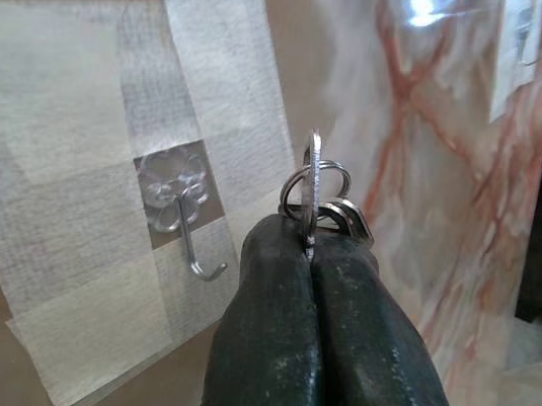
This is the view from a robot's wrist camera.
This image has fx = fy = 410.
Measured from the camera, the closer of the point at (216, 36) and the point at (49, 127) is the point at (49, 127).
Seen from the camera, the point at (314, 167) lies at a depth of 4 inches.
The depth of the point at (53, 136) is 3 inches.
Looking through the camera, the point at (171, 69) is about 4 inches away.
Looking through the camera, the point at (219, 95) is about 4 inches away.
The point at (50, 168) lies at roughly 3 inches from the camera.
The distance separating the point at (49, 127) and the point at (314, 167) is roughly 2 inches.
